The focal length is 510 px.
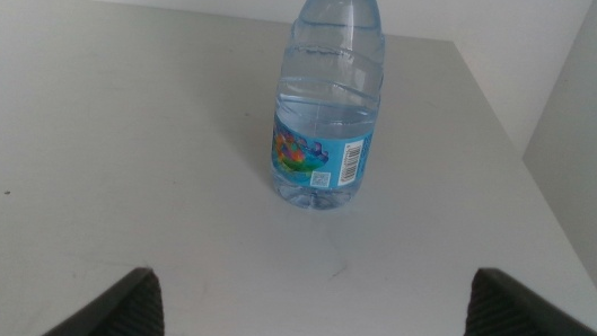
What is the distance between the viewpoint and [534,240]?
13.57 inches

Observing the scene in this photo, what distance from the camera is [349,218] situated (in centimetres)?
34.4

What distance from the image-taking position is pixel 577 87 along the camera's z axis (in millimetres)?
598

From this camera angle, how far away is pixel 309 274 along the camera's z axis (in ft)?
0.98

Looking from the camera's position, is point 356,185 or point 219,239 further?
point 356,185

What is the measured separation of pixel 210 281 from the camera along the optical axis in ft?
0.94

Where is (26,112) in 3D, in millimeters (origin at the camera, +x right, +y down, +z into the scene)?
(-213, -44, 398)

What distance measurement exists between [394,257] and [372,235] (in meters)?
0.02

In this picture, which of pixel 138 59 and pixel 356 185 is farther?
pixel 138 59

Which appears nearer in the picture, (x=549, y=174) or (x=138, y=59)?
(x=138, y=59)

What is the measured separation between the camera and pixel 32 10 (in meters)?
0.55

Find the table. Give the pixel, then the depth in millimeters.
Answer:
(133, 132), 395 millimeters

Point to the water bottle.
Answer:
(324, 97)

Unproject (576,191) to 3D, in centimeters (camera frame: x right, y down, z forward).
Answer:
(31.5, 2.6, 58.8)

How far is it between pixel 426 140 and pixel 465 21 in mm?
236

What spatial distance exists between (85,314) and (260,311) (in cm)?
19.2

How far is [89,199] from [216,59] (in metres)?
0.23

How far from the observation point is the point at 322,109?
0.30 metres

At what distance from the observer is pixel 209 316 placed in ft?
0.88
